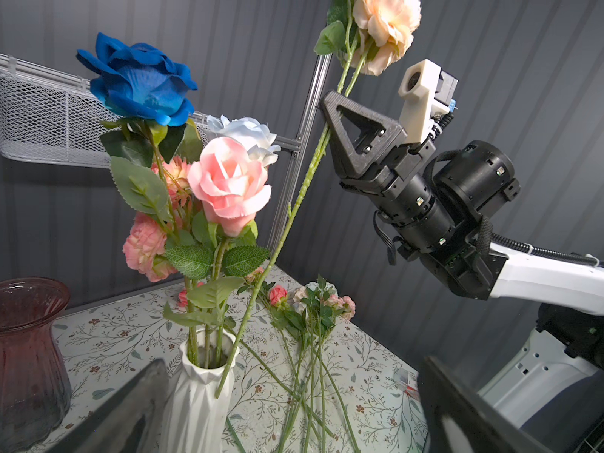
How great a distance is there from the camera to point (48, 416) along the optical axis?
35.7 centimetres

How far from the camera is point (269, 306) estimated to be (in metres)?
0.78

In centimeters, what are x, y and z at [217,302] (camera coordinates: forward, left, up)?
(21.3, 7.2, -6.0)

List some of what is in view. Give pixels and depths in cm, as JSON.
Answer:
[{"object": "white ribbed vase", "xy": [200, 396], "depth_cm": 29.1}, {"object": "pink rose", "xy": [230, 184], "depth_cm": 16.1}]

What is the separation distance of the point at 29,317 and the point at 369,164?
0.49m

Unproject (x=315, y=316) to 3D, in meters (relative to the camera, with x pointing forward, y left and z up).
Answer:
(0.769, -0.040, -0.255)

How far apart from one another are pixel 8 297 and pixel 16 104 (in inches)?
10.82

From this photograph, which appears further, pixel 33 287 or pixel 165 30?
pixel 165 30

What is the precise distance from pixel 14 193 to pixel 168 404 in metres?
0.47

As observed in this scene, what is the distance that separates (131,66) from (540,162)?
2.617 ft

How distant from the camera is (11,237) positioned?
46.3cm

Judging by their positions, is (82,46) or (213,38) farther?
(213,38)

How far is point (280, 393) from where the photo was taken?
21.74 inches

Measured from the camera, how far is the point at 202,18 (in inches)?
22.24

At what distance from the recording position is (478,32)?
2.115 feet

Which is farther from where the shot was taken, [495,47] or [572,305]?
[495,47]

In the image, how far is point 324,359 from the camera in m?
0.68

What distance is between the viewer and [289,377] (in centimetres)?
59.5
